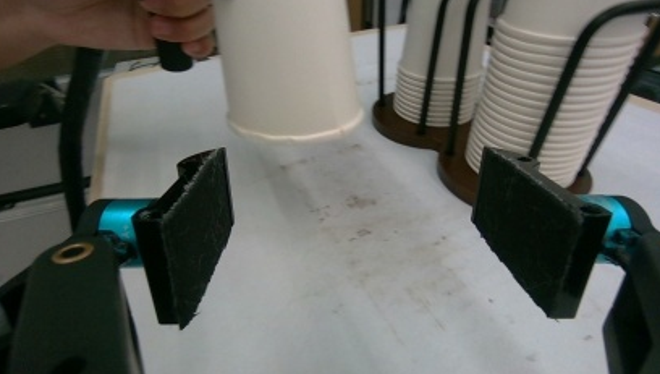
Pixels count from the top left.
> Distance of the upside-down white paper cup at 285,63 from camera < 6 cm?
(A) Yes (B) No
B
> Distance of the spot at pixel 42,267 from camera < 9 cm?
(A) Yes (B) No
A
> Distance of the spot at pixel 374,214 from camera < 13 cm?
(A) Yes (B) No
B
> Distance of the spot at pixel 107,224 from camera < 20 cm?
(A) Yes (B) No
A
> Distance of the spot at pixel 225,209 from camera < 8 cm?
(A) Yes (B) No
B
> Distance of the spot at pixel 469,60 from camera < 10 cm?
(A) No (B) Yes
A
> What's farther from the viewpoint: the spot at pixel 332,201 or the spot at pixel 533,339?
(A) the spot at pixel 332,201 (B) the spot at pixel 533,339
A
